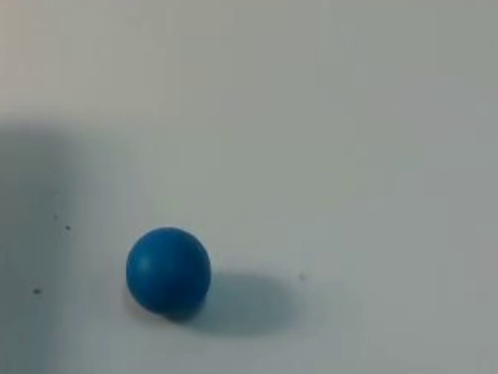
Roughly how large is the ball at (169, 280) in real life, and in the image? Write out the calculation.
Actual span ≈ 4.2 cm
Endpoints: (169, 228), (169, 319)
Span in pixels = 319 − 228 = 91 px
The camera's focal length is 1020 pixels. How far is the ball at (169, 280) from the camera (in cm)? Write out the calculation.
Depth = focal length × actual span / span in pixels = 1020 × 4.2 / 91 = 47.1 cm
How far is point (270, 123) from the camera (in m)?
0.581
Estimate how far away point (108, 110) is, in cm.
60.0
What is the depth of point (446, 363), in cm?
45.9
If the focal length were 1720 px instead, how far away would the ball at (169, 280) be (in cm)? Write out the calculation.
Depth = focal length × actual span / span in pixels = 1720 × 4.2 / 91 = 79.4 cm
